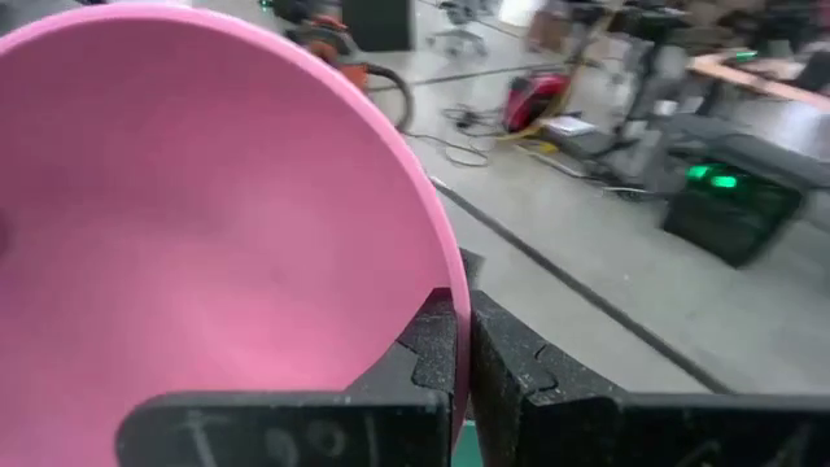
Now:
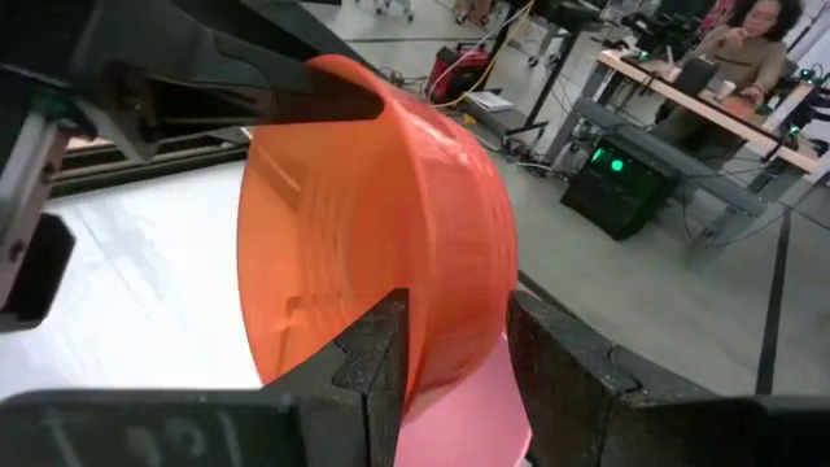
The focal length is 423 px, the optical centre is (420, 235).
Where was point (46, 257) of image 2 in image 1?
moved
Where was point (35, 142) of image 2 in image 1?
out of view
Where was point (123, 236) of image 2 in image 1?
hidden
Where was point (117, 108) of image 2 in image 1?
moved
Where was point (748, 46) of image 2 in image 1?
out of view
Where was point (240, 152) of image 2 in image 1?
hidden
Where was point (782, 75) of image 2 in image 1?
out of view
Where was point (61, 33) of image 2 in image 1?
out of view
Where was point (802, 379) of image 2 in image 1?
out of view
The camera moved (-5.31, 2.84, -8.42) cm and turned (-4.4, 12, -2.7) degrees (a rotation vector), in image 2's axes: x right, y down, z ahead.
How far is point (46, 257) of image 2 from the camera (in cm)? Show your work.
Same point in image 1: it moved, so can't triangulate
Estimated depth ≈ 13.1 cm
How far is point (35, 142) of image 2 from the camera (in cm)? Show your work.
Same point in image 1: out of view, so can't triangulate
Estimated depth ≈ 10.9 cm
